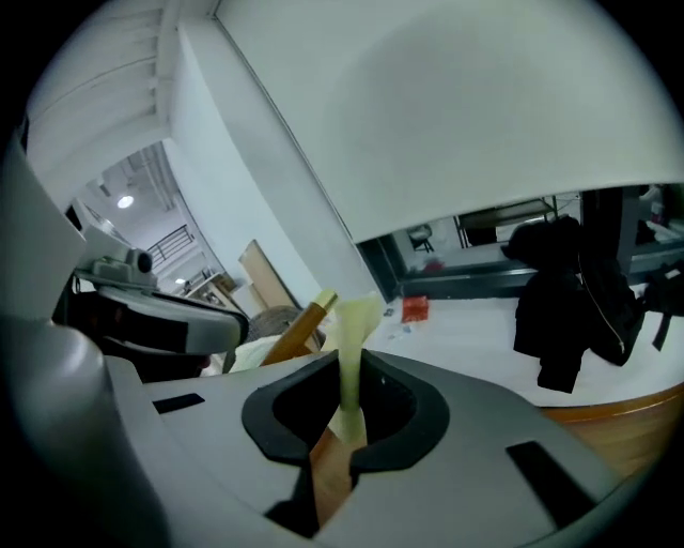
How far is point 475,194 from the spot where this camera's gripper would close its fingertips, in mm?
410

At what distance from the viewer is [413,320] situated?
0.598 m

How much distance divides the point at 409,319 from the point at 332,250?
1.323ft

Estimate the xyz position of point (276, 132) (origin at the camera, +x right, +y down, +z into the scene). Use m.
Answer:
(-0.253, -0.489, 0.434)

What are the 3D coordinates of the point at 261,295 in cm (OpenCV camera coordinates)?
(-71.9, 19.9, 123.2)

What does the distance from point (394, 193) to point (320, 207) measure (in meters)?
0.263

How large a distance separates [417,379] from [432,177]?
41.7 cm

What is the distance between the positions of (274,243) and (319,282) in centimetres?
22.5

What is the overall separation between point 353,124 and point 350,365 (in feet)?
1.721

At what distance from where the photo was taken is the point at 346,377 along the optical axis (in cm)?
9.0

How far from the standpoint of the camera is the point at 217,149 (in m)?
0.433

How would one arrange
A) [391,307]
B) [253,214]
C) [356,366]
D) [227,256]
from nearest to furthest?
[356,366] → [253,214] → [391,307] → [227,256]

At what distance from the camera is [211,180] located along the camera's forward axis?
0.638 meters

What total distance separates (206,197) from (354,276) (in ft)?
3.791

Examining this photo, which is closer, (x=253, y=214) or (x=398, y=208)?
(x=398, y=208)

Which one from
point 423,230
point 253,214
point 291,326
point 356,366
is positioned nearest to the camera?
point 356,366

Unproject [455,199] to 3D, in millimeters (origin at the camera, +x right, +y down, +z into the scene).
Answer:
(252, -170, 321)

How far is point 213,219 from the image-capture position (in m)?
1.022

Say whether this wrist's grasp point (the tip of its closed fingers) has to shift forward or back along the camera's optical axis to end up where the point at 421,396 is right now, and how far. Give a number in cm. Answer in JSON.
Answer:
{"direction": "back", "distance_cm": 5.7}

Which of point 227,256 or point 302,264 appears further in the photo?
point 227,256

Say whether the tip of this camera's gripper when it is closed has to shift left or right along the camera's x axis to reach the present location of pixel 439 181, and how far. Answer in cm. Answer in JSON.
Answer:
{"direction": "right", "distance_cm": 22.1}

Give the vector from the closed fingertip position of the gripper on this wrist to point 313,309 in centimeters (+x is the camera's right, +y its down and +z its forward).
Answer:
(-3.6, -0.6, 8.6)

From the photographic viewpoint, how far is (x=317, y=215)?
53.4 cm

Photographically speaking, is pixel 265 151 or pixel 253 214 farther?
pixel 253 214

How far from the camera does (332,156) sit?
443 mm

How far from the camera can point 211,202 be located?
838 mm

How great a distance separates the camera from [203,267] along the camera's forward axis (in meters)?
4.510
